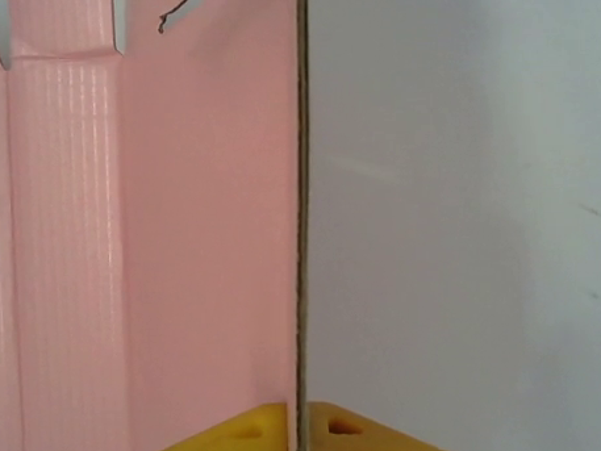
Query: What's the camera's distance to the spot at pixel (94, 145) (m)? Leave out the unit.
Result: 0.155
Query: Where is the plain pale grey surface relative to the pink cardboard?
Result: The pale grey surface is to the right of the pink cardboard.
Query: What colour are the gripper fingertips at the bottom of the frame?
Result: Yellow-orange
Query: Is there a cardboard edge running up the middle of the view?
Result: Yes, there is
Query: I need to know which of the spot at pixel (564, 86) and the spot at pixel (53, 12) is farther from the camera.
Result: spot at pixel (564, 86)
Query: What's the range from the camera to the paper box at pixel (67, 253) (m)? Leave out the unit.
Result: 0.153
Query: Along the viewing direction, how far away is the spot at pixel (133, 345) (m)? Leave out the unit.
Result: 0.158
